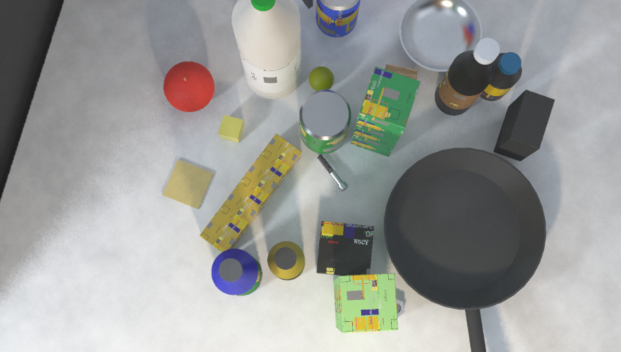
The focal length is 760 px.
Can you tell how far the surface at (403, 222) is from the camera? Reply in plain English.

It's 115.9 centimeters away.

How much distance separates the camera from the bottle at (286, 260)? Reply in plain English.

Maybe 102.2 centimeters.

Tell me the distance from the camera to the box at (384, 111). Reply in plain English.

98.7 centimeters, roughly.

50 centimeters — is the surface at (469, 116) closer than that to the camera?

nope

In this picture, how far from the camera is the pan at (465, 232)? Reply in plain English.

Maybe 115.7 centimeters.

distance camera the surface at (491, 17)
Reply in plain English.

Approximately 121.8 centimeters.

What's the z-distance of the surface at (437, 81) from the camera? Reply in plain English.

The surface at (437, 81) sits about 120.0 centimeters away.

